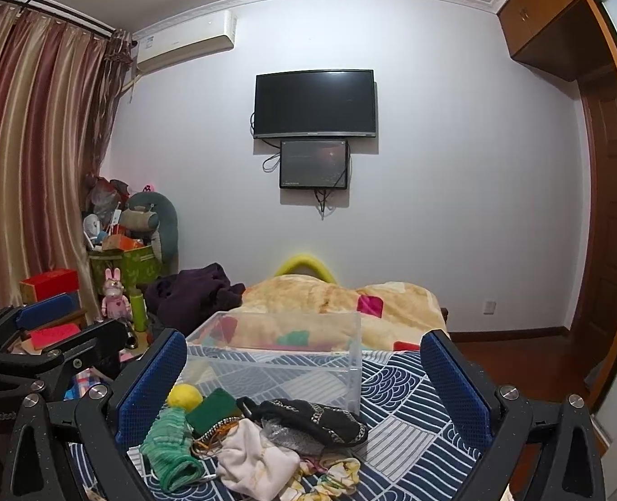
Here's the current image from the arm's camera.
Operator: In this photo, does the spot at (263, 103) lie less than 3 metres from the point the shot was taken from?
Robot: Yep
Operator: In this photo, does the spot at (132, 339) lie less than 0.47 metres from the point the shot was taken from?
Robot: Nope
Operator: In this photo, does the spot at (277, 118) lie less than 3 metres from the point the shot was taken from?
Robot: Yep
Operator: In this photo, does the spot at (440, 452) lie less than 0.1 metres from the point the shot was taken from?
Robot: Nope
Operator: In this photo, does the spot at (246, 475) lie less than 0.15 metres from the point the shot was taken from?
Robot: Nope
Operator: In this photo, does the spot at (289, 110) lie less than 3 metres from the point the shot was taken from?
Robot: Yep
